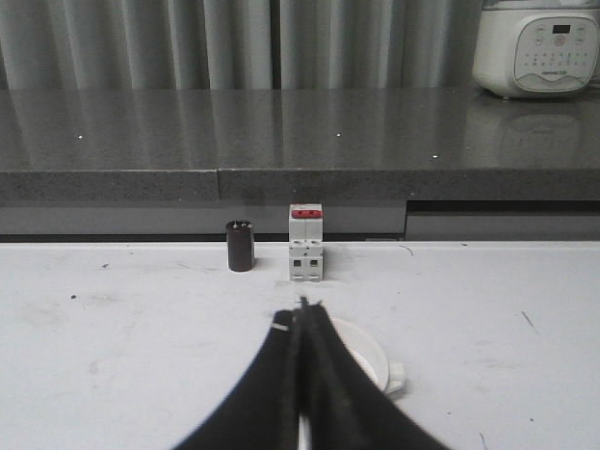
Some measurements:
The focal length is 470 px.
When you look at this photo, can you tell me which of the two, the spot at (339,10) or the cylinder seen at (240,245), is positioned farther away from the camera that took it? the spot at (339,10)
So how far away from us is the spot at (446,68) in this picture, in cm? approximately 118.9 centimetres
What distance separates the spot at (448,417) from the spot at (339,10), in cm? approximately 99.7 centimetres
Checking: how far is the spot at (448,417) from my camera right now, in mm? approximately 341 millimetres
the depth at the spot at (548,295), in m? approximately 0.483 metres
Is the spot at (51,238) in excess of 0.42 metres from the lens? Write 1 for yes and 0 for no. 1
